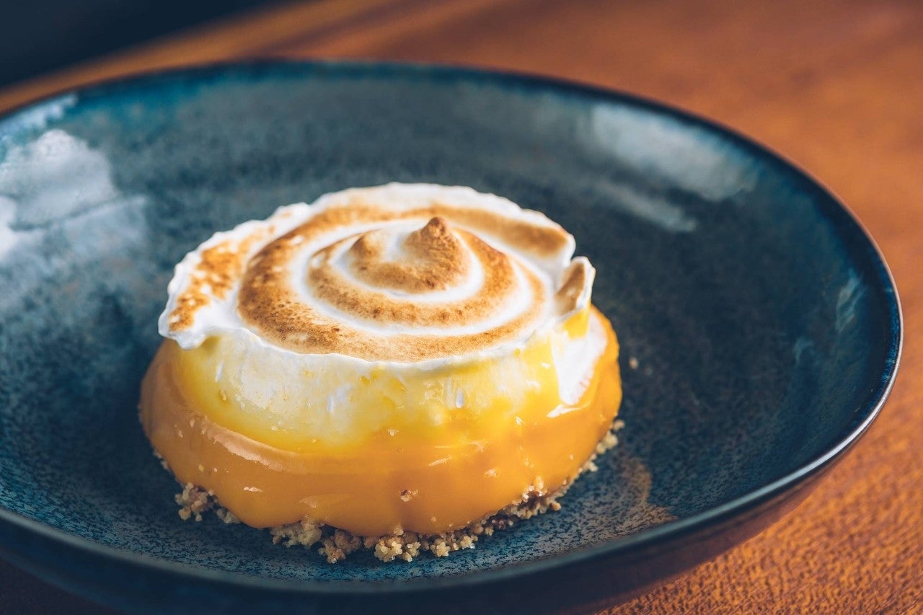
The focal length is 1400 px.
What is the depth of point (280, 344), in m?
0.241
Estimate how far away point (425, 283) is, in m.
0.248
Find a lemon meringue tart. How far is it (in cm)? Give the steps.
Position in the image: (384, 372)
Edge pixels: (144, 394), (616, 346)
Apparent size = sqrt((616 - 144)^2 + (394 - 346)^2) = 474 px
Real size ≈ 8.3 cm
Depth = focal length * real size / apparent size = 1400 * 8.3 / 474 = 24.5 cm
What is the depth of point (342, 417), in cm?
23.4
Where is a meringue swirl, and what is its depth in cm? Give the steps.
Position in the image: (382, 276)
Edge pixels: (171, 287), (589, 265)
Apparent size = sqrt((589 - 171)^2 + (287 - 265)^2) = 419 px
Real size ≈ 7.6 cm
Depth = focal length * real size / apparent size = 1400 * 7.6 / 419 = 25.4 cm
